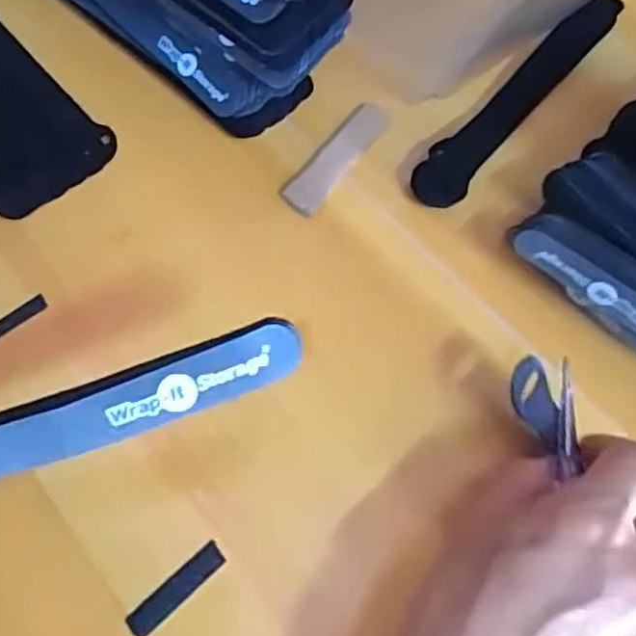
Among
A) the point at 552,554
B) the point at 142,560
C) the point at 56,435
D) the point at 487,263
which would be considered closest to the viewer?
the point at 56,435

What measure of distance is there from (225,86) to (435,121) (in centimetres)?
12.5

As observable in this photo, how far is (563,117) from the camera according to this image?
0.43m

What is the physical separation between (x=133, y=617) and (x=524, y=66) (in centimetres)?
36.9

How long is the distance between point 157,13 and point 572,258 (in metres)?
0.26

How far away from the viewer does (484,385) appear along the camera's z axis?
0.36 meters

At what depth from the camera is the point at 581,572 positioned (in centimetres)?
27.2

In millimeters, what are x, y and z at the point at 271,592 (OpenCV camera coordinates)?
(-23, 111, 315)

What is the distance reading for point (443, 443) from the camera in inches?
13.78

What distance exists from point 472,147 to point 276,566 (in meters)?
0.24

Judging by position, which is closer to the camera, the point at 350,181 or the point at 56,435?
the point at 56,435

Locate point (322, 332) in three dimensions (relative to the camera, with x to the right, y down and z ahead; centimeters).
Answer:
(0.0, 0.4, 35.4)

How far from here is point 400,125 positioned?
1.313 ft

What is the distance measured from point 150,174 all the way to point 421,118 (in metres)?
0.16

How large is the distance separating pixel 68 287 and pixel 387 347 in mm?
165

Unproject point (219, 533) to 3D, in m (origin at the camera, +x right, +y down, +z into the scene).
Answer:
(-0.046, 0.090, 0.317)

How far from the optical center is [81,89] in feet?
1.22

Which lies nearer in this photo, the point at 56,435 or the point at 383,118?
the point at 56,435

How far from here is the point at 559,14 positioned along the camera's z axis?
0.44 metres

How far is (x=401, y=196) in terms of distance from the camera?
0.39 meters

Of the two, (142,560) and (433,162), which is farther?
(433,162)

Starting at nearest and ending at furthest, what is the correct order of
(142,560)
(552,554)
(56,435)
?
(56,435)
(552,554)
(142,560)

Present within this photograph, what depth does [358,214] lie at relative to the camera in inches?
15.01
